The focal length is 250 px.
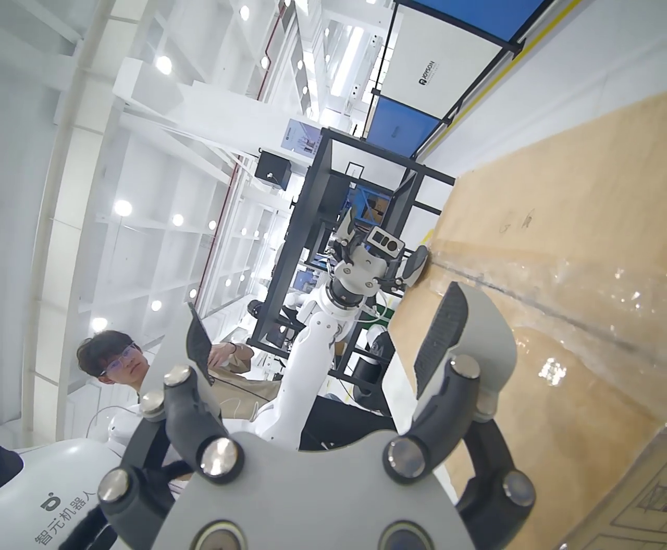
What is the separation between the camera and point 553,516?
92 mm

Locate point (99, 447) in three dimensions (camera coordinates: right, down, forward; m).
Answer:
(-0.372, 0.282, 0.382)

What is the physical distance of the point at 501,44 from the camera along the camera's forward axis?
5.711 feet

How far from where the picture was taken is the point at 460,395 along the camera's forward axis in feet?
0.225

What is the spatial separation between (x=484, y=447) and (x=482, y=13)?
2.741 metres

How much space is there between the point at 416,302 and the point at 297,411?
342 mm

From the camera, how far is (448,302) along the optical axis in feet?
0.310

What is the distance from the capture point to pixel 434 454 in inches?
2.38

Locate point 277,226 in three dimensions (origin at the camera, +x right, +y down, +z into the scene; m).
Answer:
(-1.077, -0.994, 5.368)

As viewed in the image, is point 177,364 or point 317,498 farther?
point 177,364

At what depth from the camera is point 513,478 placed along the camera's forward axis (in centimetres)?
5.9

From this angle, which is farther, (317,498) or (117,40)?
(117,40)

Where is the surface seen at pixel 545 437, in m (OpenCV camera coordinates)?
(0.102, 0.076, 0.110)

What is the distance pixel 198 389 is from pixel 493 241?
0.231 metres

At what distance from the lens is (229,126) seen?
314.3 centimetres

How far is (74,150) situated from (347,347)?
133.76 inches

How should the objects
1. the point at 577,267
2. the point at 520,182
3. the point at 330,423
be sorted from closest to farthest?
the point at 577,267 → the point at 520,182 → the point at 330,423

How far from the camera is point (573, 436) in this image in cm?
9.8

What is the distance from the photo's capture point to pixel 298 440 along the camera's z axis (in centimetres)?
52.0

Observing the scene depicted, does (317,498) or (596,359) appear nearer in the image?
(317,498)

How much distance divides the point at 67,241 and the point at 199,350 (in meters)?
3.647

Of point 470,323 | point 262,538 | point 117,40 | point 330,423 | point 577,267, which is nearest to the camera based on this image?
point 262,538

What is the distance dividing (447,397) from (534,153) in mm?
218
